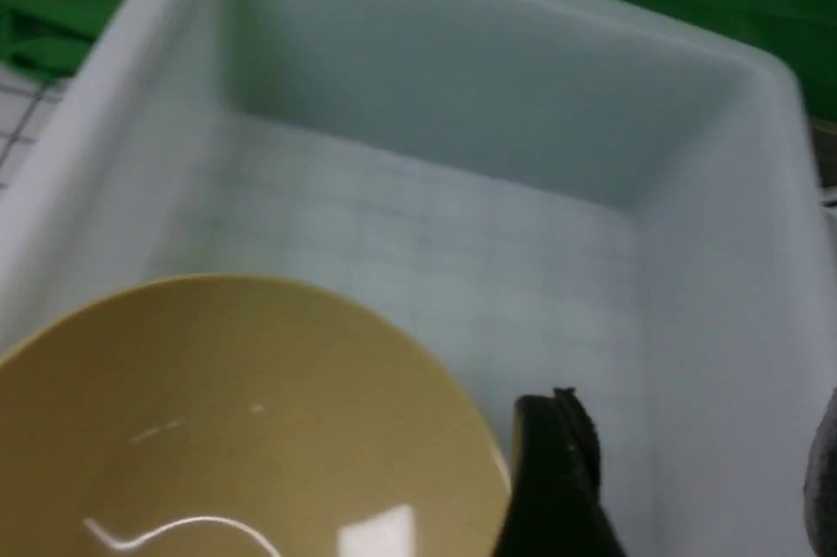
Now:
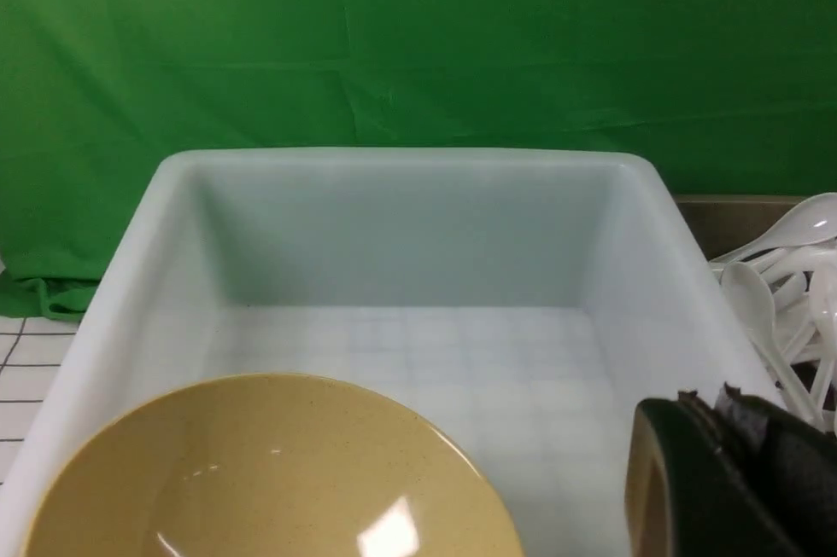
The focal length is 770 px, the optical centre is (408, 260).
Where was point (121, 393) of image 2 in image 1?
[77, 239]
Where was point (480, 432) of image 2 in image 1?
[487, 342]
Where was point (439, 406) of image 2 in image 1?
[448, 299]
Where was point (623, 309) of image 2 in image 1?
[689, 242]
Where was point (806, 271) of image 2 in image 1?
out of view
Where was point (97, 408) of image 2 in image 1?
[43, 266]
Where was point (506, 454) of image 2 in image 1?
[512, 375]
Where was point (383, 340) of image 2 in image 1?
[399, 199]
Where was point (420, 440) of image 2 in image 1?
[440, 398]
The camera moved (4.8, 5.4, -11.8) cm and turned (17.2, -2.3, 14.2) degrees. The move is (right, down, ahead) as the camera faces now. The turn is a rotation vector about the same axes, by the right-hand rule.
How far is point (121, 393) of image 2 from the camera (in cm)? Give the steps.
Same point in image 1: (77, 239)
Lens distortion: small
With the camera's turn undone = (77, 239) rotated by (-17.2, 2.3, -14.2) degrees = (131, 555)
Parallax in y = 555 − 393 = 162 px
Pixels from centre = 555 − 260 = 295 px
Depth = (focal length × move down − pixels from centre × move ahead) ÷ parallax = (770 × 5.4 − 295 × (-11.8)) ÷ 162 = (4158 − (-3481)) ÷ 162 = 7639 ÷ 162 = 47.2 cm
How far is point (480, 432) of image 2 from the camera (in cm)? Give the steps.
Same point in image 1: (487, 342)
Lens distortion: small
With the camera's turn undone = (487, 342) rotated by (-17.2, 2.3, -14.2) degrees = (575, 561)
Parallax in y = 561 − 432 = 129 px
Pixels from centre = 561 − 260 = 301 px
Depth = (focal length × move down − pixels from centre × move ahead) ÷ parallax = (770 × 5.4 − 301 × (-11.8)) ÷ 129 = (4158 − (-3551.8)) ÷ 129 = 7709.8 ÷ 129 = 59.8 cm
